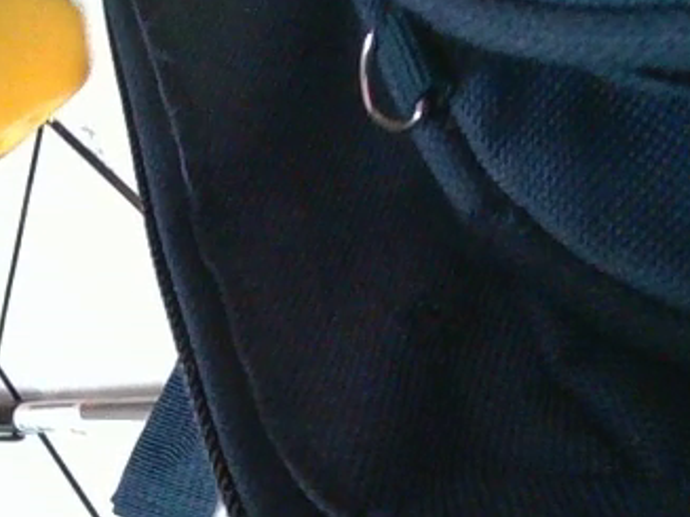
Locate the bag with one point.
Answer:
(581, 296)

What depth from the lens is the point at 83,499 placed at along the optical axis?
10.17 inches

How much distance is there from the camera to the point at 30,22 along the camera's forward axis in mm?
142

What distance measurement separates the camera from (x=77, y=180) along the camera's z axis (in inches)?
9.84

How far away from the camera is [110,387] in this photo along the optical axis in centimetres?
24.2

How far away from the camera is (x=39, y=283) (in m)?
0.271

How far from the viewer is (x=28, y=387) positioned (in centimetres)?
28.2

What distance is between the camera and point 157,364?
225mm

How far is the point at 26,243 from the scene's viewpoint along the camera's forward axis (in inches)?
10.90
